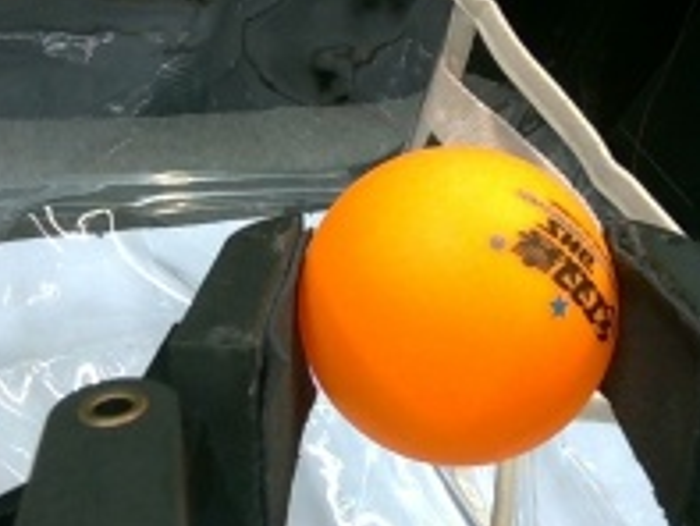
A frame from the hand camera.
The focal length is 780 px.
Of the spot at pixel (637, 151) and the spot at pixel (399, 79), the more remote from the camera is the spot at pixel (637, 151).
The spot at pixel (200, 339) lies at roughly three inches from the camera.
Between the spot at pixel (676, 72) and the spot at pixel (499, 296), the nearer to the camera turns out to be the spot at pixel (499, 296).
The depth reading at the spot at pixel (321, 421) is fifteen inches.
